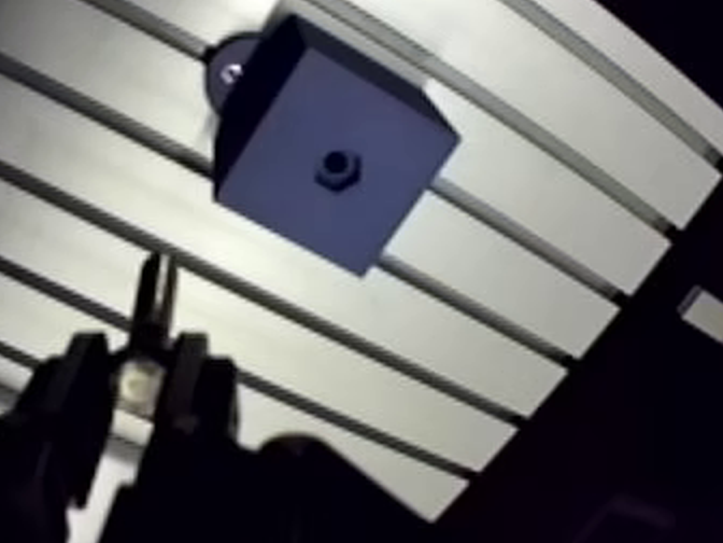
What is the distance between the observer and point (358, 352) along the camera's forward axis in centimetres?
46.2

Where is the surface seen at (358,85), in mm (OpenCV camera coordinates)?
(-1, -72, 316)

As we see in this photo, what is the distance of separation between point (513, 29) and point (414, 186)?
10.8cm

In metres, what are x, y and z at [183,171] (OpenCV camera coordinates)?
(-0.086, -0.049, 0.394)

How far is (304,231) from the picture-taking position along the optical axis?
1.122 ft

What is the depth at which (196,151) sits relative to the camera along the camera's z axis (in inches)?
15.67

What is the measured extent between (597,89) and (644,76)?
0.029 metres

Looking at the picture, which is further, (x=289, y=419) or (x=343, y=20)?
(x=289, y=419)

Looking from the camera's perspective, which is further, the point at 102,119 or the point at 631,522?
the point at 631,522

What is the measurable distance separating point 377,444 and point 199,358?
35.1 cm

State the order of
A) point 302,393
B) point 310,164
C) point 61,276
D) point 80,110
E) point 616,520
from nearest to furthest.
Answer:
1. point 310,164
2. point 80,110
3. point 61,276
4. point 302,393
5. point 616,520

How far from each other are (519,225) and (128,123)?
0.700 ft

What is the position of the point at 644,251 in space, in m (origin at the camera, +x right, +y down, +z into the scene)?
(0.164, -0.012, 0.459)

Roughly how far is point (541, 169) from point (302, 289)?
141mm

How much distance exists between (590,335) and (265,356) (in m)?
0.192

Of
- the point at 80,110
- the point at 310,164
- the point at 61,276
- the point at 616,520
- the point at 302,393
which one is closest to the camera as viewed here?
the point at 310,164

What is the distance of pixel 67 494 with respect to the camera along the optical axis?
137mm

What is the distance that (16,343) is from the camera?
0.425m

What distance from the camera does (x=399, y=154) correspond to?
331 millimetres

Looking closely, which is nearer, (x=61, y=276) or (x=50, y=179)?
(x=50, y=179)

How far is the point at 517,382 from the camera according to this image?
1.608 feet

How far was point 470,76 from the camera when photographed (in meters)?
0.393

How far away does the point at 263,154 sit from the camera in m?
0.323
